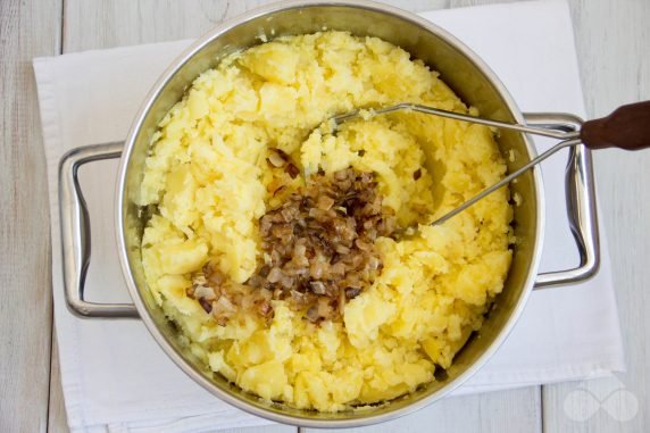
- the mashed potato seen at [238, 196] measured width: 0.21 metres
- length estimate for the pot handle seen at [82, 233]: 0.09 metres
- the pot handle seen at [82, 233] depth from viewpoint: 0.52 metres
